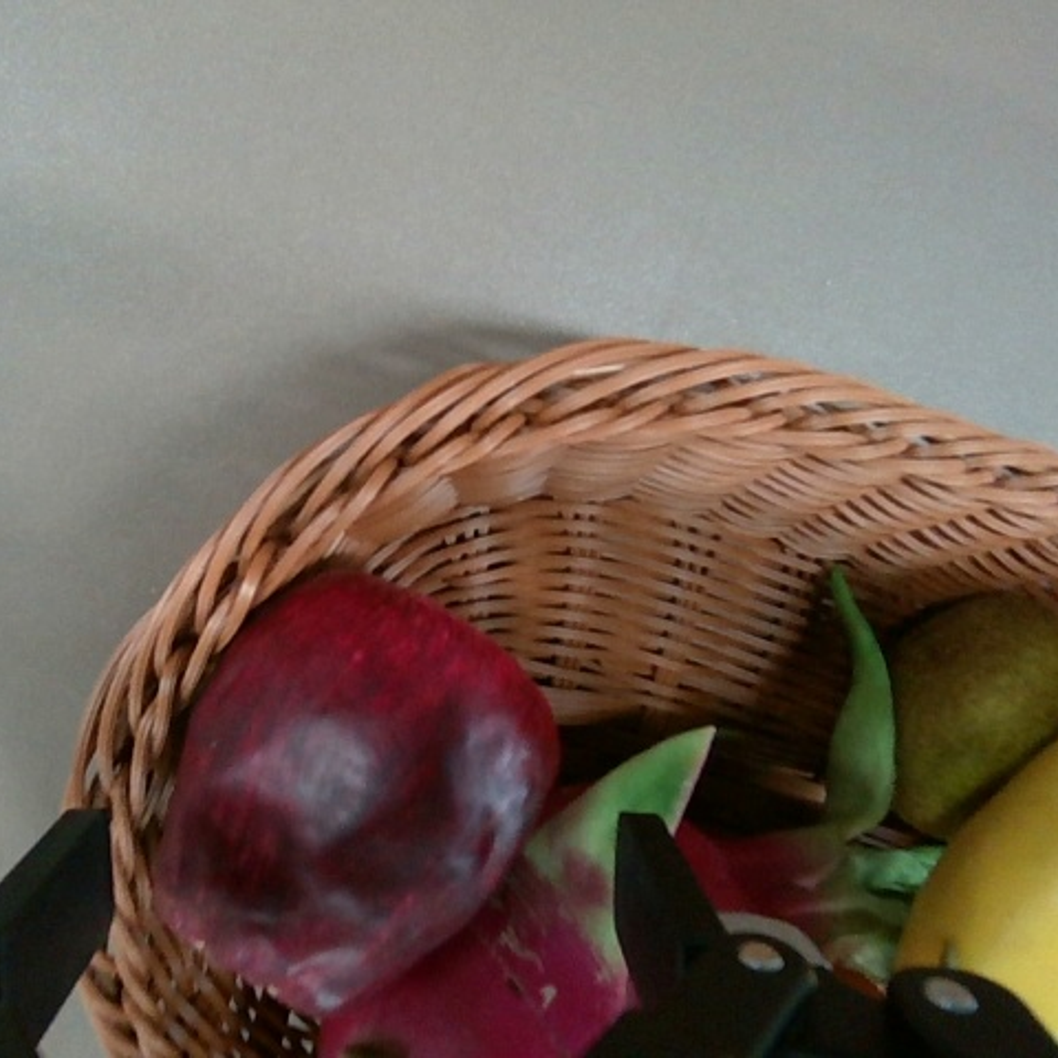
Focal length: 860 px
[request] Which way must the apple move to reach the small brownish-green fruit seen at (990, 695), left or right?
[reply] right
[request] Would the gripper, opening to 8 cm, be too small for the apple?
[reply] no
